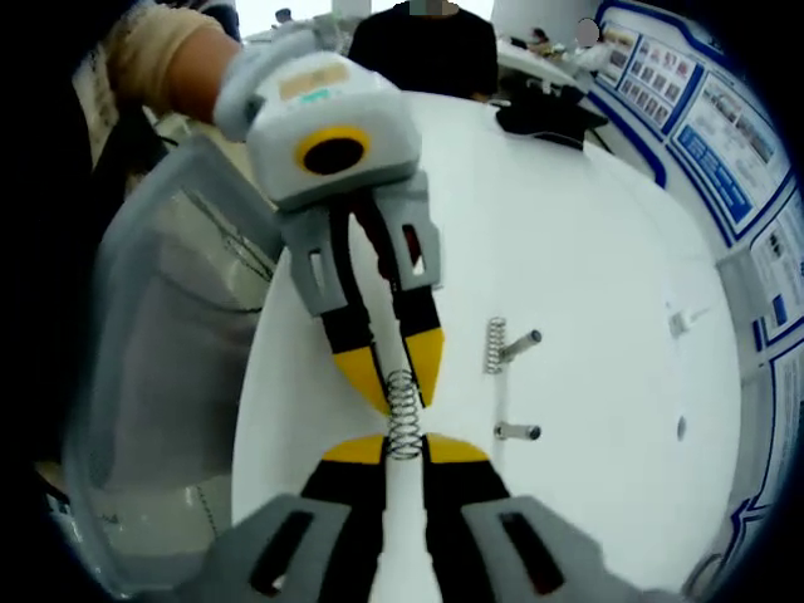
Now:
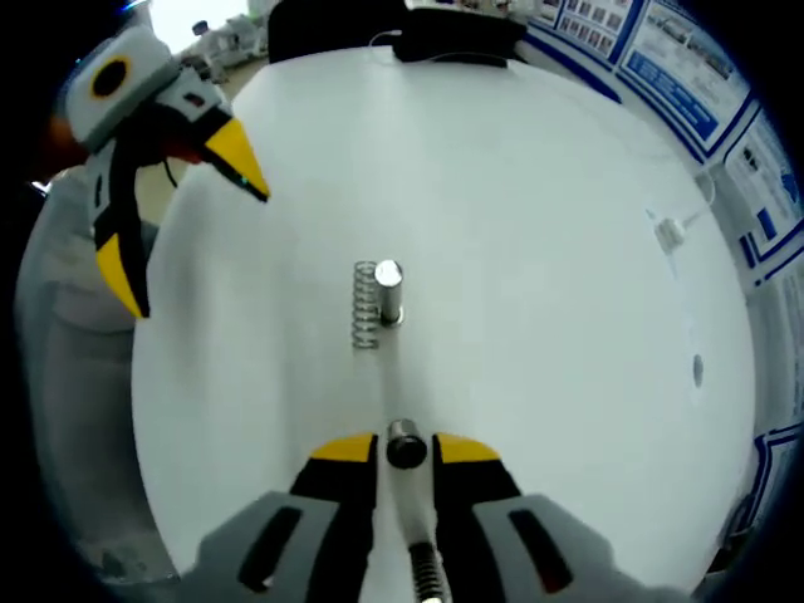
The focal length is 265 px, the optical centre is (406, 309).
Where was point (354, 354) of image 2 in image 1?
[482, 376]
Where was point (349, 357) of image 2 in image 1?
[479, 377]
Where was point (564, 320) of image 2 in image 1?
[598, 375]
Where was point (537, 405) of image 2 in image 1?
[575, 425]
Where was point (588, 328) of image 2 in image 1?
[611, 383]
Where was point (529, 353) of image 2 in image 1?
[576, 392]
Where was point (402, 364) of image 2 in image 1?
[509, 387]
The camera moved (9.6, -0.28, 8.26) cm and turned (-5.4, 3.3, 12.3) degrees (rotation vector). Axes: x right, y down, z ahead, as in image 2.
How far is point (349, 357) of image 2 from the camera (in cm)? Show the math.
In image 1: (479, 377)
Lens distortion: small
Corrected for the turn = (479, 377) rotated by (5.4, -3.3, -12.3) degrees = (472, 335)
Shift in x = 472 - 349 = 123 px
Pixels from centre = 472 - 406 = 66 px
Depth = (focal length * move right - pixels from centre * move ahead) / shift = (265 * 9.6 - 66 * 8.26) / 123 = (2544 - 545.16) / 123 = 1998.84 / 123 = 16.3 cm
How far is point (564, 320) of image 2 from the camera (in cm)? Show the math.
In image 1: (598, 375)
Lens distortion: too large to triangulate
Depth ~ 16.8 cm
